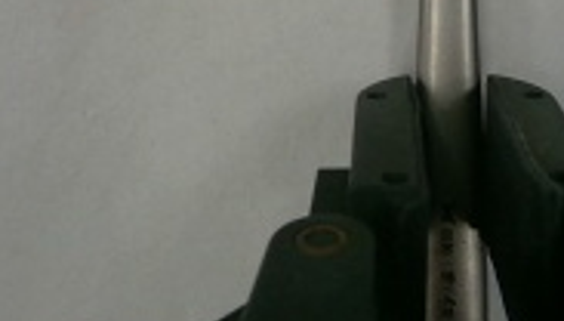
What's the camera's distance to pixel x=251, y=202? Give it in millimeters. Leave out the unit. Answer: 118
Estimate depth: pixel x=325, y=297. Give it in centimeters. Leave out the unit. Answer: 6.3
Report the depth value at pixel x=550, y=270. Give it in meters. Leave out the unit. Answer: 0.071
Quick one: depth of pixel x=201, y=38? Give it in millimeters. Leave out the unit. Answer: 114
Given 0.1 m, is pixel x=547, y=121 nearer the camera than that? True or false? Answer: true
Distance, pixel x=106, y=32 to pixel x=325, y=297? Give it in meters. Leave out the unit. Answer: 0.072
